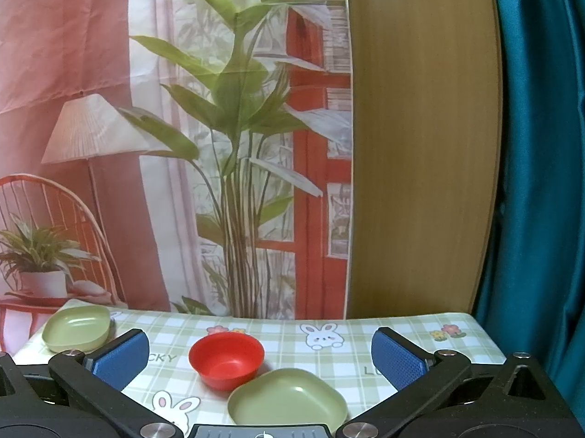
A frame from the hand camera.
Input: Should someone behind the camera, looking the same way, grab the potted plant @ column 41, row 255 with their left or right hand to avoid reaching across their body?
Output: left
Input: Swinging the camera right or left: which one points it more at the potted plant?
Output: left
